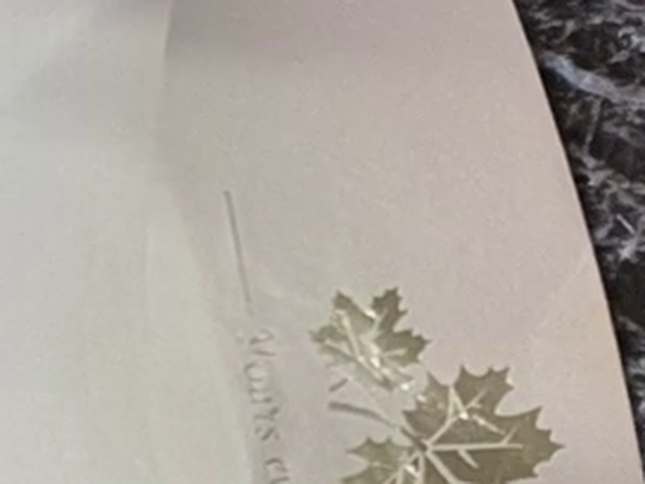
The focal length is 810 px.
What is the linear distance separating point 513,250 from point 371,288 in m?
0.02

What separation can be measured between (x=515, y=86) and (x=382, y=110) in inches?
0.66

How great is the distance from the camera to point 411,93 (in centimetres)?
9.8

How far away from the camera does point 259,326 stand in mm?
103

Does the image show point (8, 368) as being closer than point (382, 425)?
No

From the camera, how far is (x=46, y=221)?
0.422 ft

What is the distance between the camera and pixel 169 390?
109mm

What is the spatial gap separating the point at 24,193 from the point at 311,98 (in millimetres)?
58

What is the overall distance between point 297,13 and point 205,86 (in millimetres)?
17

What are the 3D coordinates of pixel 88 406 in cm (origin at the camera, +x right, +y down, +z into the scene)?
(-3.5, 2.5, 11.7)

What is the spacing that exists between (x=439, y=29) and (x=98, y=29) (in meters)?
0.06

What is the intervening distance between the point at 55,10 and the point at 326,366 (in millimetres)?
84

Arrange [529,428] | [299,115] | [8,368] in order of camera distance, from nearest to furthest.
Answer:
1. [529,428]
2. [299,115]
3. [8,368]

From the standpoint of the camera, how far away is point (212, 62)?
11.4 centimetres

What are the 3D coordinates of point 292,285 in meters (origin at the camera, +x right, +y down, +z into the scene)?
(-0.004, 0.005, 0.101)

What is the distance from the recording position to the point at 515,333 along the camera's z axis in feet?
0.28

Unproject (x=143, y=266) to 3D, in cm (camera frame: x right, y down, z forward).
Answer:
(-2.6, 0.4, 11.5)

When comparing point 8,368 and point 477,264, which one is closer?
point 477,264

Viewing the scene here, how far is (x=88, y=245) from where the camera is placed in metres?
0.12

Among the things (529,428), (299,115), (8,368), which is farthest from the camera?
(8,368)

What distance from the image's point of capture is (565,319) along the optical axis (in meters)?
0.09

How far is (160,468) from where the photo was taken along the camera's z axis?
0.352ft
